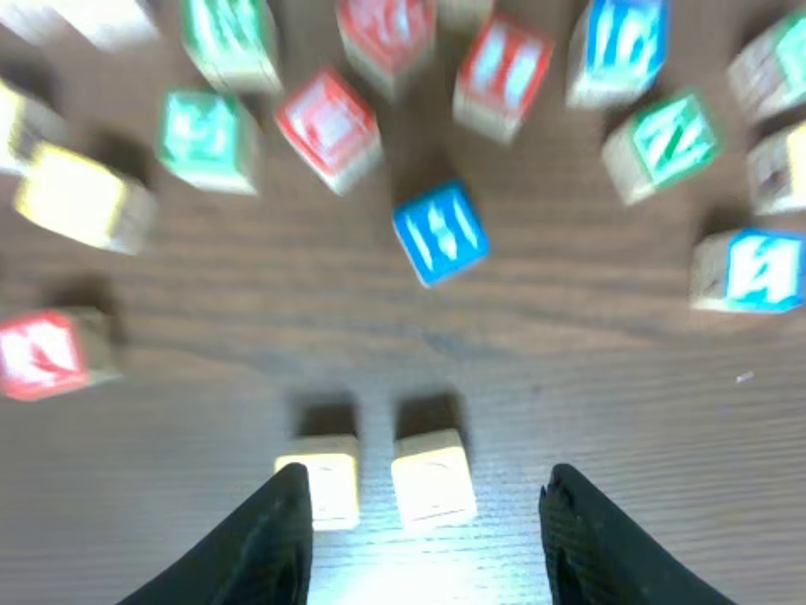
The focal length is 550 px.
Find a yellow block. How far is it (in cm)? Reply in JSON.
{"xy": [73, 194], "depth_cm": 21.5}
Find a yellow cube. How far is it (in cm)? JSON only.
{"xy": [430, 471], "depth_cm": 21.9}
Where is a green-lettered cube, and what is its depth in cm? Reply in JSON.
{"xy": [207, 123], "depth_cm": 21.7}
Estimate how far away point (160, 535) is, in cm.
24.6
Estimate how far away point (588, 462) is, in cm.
25.2
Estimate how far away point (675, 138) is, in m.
0.223
